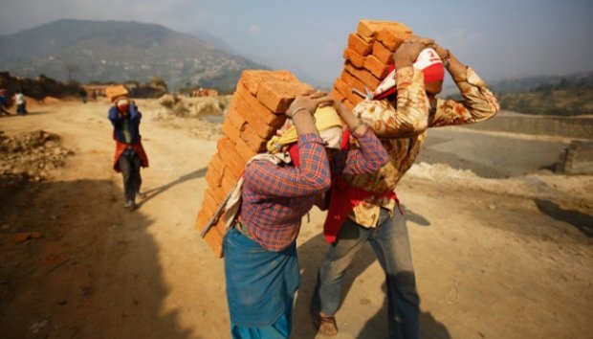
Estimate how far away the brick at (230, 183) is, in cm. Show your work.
Endpoints: (234, 170), (223, 191)
True size: about 21.4 cm
Size in the image = sqrt((234 - 223)^2 + (191 - 170)^2) = 24 px
Focal length: about 300 px
Depth = focal length * true size / size in the image = 300 * 21.4 / 24 = 267.5 cm
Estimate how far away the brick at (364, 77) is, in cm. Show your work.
Endpoints: (345, 61), (376, 87)
True size: about 30.3 cm
Size in the image = sqrt((376 - 345)^2 + (87 - 61)^2) = 40 px
Depth = focal length * true size / size in the image = 300 * 30.3 / 40 = 227.2 cm
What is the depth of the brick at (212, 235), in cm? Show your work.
Endpoints: (202, 234), (222, 255)
True size: about 26.8 cm
Size in the image = sqrt((222 - 202)^2 + (255 - 234)^2) = 29 px
Depth = focal length * true size / size in the image = 300 * 26.8 / 29 = 277.2 cm
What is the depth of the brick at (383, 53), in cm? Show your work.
Endpoints: (372, 45), (392, 61)
True size: about 17.5 cm
Size in the image = sqrt((392 - 372)^2 + (61 - 45)^2) = 26 px
Depth = focal length * true size / size in the image = 300 * 17.5 / 26 = 201.9 cm
